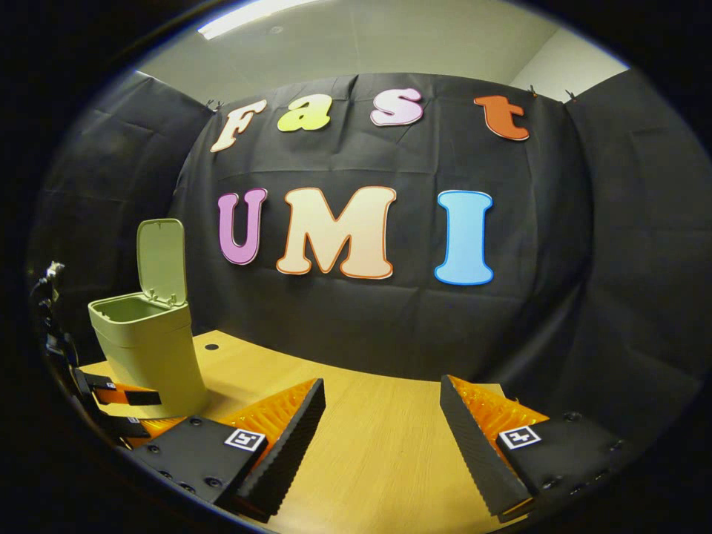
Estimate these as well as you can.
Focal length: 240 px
Say the depth of point (339, 297). I need it in cm. Leave out the unit. 74.2
How much distance separates the camera from point (205, 168)? I need it in cm. Leave out the unit. 93.6
What's the depth to point (306, 420)? I need it in cm. Leave out the unit. 10.3
the depth at point (297, 393)? I need it in cm. Leave out the unit. 12.5
I want to know how far point (450, 194) is from the camera. I need it in cm. Leave out the unit. 64.1
